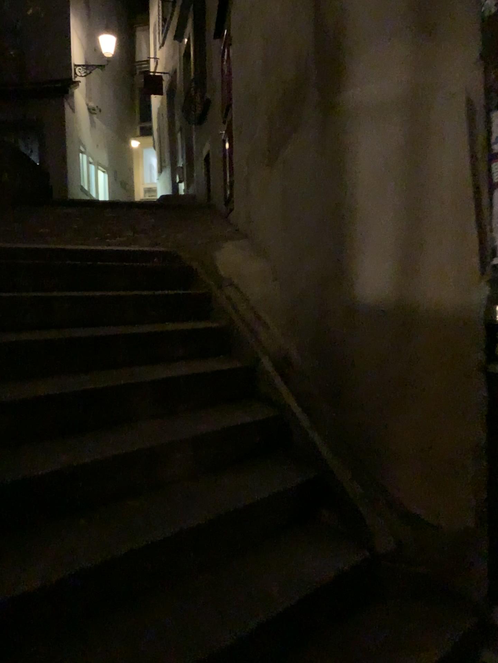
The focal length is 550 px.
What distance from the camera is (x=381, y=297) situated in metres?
2.16

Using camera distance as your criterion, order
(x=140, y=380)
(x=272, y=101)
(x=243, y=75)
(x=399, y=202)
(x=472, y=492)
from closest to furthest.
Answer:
(x=472, y=492)
(x=399, y=202)
(x=140, y=380)
(x=272, y=101)
(x=243, y=75)

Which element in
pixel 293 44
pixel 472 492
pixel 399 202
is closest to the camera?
pixel 472 492

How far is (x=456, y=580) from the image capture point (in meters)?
1.99

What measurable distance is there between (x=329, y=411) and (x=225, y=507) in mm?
741

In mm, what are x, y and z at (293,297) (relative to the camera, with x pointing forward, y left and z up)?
(3086, -253, 148)

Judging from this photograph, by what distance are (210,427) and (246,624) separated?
886mm

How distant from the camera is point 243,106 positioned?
4.44 meters

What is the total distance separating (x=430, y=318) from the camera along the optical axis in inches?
81.5

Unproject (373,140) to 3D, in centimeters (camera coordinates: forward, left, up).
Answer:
(218, -50, 73)

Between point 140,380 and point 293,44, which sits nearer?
point 140,380

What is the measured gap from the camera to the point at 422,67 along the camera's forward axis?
6.92 feet

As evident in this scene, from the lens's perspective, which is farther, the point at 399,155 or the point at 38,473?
the point at 399,155

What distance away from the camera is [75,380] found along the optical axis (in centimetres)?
233

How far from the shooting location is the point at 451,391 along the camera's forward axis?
203 cm

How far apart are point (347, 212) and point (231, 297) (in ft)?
4.15

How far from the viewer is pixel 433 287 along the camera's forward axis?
2070 millimetres

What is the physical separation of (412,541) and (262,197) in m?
2.65

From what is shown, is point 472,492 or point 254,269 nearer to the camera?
point 472,492

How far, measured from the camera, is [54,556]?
1.60 metres

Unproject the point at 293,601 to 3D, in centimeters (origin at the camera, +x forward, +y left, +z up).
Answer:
(170, -14, -85)

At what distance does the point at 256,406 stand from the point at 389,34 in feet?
5.57

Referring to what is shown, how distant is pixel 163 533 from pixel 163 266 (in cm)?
223
